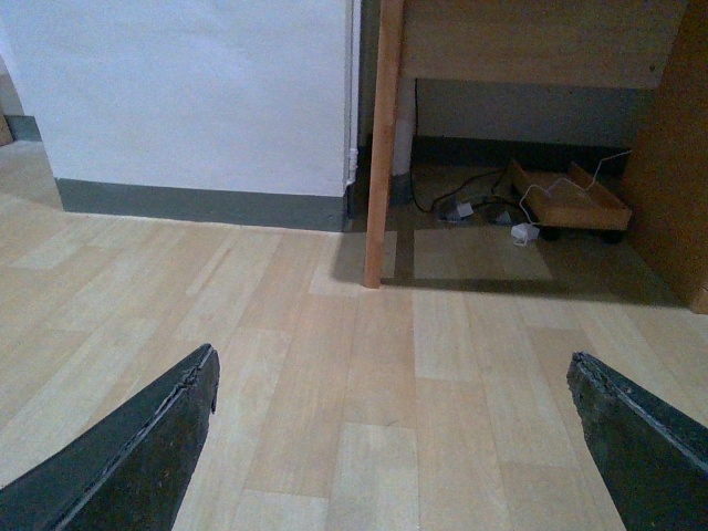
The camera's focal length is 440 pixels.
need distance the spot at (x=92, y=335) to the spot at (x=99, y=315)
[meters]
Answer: I get 0.064 meters.
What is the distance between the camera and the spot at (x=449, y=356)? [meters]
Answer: 0.858 meters, roughly.
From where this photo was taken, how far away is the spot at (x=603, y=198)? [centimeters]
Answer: The depth is 132.7 centimeters.
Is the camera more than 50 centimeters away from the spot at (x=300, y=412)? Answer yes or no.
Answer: Yes
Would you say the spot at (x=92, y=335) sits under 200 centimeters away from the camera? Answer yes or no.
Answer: Yes
